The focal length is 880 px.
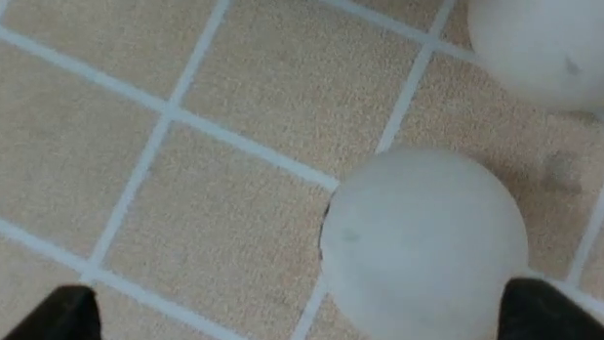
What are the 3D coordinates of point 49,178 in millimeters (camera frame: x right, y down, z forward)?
(-56, 2, 195)

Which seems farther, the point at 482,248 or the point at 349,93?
the point at 349,93

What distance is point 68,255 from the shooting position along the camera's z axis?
0.192 meters

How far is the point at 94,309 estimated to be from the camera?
0.111 m

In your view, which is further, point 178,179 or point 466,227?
point 178,179

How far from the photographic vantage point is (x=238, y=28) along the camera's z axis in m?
0.199

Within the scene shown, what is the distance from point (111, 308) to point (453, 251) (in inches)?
3.06

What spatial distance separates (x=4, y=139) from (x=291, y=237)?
0.223 ft

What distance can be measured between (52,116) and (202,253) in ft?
0.151

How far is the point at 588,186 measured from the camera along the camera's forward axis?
194mm

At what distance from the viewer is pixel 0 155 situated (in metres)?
0.195

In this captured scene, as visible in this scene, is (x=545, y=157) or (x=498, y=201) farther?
(x=545, y=157)

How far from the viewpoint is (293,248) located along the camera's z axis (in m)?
0.192

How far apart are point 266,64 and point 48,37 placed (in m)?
0.051

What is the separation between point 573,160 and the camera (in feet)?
0.639

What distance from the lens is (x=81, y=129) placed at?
0.196m

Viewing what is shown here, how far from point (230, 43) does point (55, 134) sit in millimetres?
44

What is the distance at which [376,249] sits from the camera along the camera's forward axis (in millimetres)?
157

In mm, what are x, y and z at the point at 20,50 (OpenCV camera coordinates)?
(-64, -27, 199)

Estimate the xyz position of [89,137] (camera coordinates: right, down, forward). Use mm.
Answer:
(-48, -7, 196)

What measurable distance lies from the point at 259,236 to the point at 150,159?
2.9 centimetres
